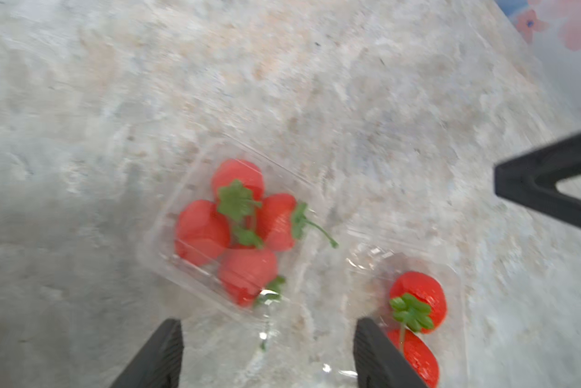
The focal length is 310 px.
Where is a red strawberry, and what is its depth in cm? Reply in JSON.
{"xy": [200, 228], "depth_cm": 20.7}
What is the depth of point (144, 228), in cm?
23.6
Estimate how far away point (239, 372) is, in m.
0.212
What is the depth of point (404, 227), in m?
0.280
